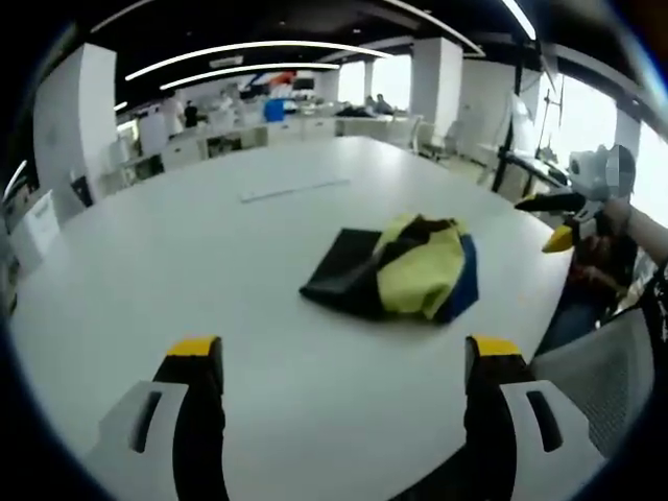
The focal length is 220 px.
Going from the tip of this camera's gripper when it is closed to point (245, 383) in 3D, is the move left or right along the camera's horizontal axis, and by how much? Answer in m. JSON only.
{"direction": "left", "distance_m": 0.093}

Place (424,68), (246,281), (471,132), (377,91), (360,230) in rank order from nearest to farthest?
(246,281), (360,230), (424,68), (471,132), (377,91)

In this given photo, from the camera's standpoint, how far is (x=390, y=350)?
213 millimetres

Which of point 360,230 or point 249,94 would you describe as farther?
point 249,94

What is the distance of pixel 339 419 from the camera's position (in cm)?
15.3

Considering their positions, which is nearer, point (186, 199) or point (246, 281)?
point (246, 281)

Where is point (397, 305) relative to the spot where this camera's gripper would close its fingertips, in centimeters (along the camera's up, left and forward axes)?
(-1.4, -6.1, 10.2)

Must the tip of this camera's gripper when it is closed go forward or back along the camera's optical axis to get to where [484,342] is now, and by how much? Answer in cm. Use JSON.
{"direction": "back", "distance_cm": 4.5}

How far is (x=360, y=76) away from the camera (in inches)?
192.02

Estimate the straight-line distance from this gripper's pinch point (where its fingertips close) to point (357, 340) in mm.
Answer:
113

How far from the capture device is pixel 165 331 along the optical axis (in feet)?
0.66

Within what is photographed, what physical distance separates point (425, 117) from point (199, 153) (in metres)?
3.98

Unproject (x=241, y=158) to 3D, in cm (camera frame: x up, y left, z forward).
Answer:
(36.1, 41.6, 80.1)

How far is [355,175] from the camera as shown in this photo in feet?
2.04

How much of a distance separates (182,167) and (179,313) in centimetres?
87.5

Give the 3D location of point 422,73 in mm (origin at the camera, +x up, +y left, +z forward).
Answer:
(3446, -1607, 3242)

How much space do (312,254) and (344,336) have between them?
0.15 metres

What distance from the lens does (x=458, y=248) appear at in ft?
0.89

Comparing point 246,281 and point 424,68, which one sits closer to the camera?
point 246,281

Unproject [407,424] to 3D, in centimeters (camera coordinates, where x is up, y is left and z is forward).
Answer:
(-16.3, -6.0, 14.6)

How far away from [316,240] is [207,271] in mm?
186

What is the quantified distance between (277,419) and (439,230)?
31.1 centimetres

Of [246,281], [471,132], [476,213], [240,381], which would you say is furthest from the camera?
[471,132]

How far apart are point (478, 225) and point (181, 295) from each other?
576mm

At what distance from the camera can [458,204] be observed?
51.3 cm

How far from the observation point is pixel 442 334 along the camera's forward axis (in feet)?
0.74

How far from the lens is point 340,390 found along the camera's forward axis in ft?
0.58
